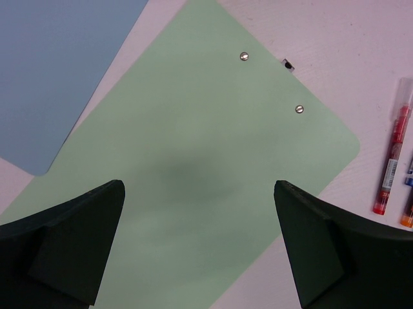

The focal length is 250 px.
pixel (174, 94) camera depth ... 24.2 cm
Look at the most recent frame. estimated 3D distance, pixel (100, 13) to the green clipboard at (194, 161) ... 16.5 cm
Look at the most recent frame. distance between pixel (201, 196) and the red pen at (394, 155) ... 19.9 cm
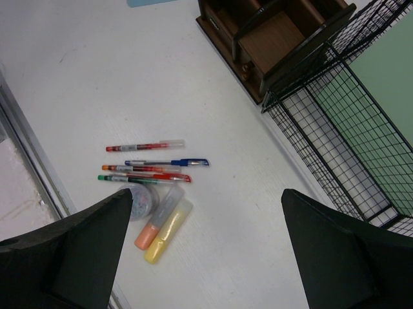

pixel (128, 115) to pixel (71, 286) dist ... 40.8 cm
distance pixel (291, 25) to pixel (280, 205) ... 27.5 cm
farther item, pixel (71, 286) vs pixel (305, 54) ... pixel (305, 54)
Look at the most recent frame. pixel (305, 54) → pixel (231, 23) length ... 16.5 cm
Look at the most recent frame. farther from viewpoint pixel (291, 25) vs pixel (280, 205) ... pixel (280, 205)
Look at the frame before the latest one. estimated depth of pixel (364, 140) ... 25.6 cm
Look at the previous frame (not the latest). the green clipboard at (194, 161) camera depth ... 24.8 cm
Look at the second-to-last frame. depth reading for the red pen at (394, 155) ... 25.2 cm
